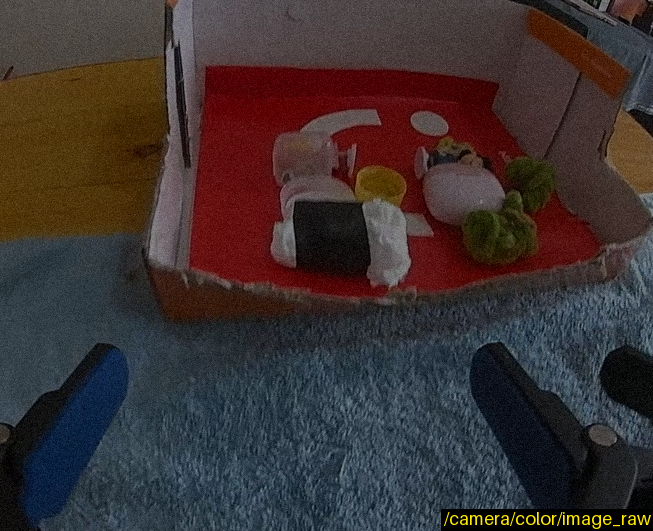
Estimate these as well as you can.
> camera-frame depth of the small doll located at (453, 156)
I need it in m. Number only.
0.269
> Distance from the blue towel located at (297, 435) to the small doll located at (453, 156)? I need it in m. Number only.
0.204
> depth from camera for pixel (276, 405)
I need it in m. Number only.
0.168
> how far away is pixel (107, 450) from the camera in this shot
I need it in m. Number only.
0.141
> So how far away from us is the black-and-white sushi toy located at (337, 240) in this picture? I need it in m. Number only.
0.192
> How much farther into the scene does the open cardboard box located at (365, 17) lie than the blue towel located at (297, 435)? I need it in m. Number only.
0.115
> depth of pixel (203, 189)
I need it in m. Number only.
0.240
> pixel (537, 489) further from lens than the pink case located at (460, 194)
No.
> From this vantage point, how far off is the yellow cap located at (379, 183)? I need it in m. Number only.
0.251
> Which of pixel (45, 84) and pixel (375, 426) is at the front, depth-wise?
pixel (375, 426)
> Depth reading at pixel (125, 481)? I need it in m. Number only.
0.136
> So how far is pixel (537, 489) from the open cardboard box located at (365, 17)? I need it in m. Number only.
0.311
